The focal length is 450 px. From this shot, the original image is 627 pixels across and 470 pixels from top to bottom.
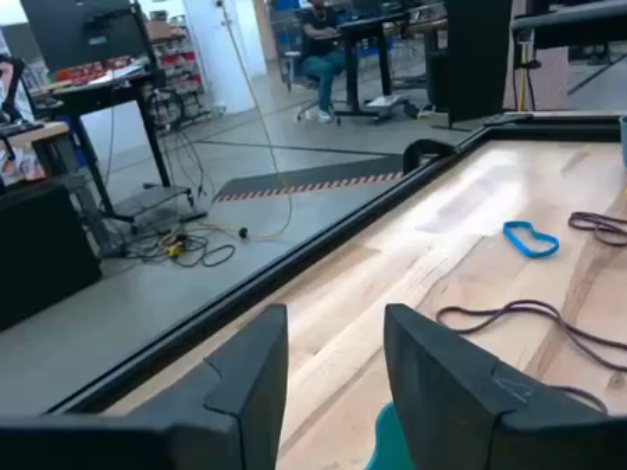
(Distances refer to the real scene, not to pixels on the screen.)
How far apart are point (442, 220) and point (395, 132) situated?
12.403 feet

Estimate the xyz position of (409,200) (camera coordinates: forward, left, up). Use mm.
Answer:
(582, -122, 43)

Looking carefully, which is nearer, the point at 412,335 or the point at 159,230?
the point at 412,335

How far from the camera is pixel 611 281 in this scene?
0.364 metres

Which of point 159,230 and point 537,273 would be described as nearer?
point 537,273

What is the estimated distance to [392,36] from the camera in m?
4.785

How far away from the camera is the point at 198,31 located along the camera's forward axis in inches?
230.36

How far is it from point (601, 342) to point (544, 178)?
0.314 m

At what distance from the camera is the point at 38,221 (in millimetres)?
2256

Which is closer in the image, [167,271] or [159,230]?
[167,271]

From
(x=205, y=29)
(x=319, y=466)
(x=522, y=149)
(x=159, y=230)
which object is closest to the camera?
(x=319, y=466)

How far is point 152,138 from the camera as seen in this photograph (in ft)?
10.600

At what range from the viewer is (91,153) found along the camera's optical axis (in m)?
2.956

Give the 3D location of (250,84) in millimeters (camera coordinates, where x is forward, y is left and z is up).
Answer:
(6043, 846, 2022)

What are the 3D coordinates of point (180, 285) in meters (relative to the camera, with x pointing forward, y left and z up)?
(2.270, 0.683, -0.259)

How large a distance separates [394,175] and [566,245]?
2.759m

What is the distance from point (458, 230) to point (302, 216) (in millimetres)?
2320

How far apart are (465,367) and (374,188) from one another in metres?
2.979

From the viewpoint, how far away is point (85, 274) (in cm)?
245.2

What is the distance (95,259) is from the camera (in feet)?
8.161

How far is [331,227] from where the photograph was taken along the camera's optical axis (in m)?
0.509

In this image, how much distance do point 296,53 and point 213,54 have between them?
1563 mm

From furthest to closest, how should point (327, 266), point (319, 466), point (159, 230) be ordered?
point (159, 230) → point (327, 266) → point (319, 466)
